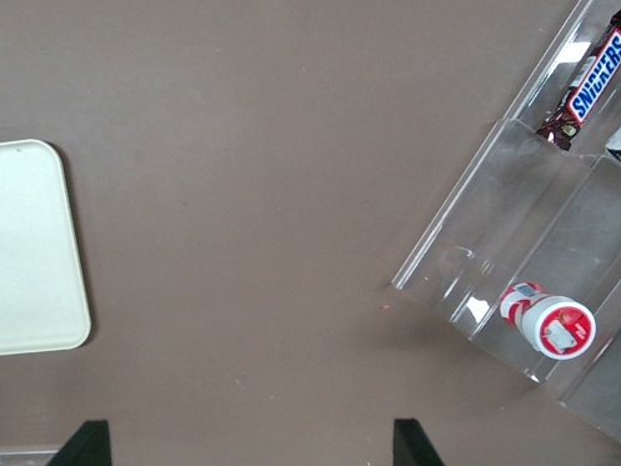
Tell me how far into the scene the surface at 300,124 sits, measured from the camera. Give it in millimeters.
576 mm.
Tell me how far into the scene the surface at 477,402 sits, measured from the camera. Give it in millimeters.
617 mm.
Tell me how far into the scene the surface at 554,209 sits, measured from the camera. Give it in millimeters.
579 mm.
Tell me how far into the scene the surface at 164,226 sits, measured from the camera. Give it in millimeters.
594 mm.
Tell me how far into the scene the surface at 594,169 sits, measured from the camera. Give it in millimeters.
565 mm.
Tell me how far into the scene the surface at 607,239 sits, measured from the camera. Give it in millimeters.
584 mm.
